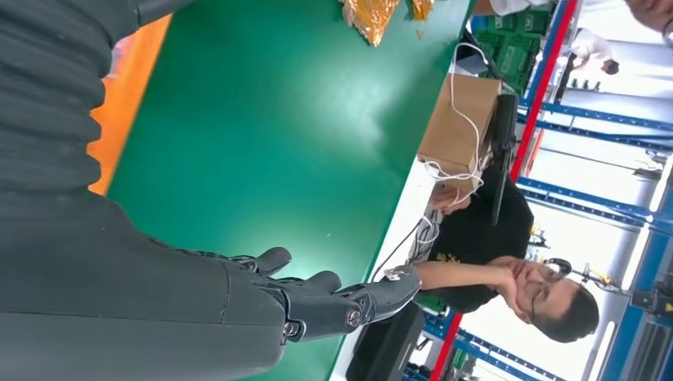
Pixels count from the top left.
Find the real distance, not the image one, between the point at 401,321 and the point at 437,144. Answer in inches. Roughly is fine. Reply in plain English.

Estimated: 17 in.

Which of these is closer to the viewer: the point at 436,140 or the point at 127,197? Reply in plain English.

Should be the point at 127,197.

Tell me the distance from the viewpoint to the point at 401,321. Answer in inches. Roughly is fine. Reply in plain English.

That's 33 in.

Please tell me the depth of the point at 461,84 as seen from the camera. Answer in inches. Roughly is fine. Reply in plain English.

30 in, roughly.

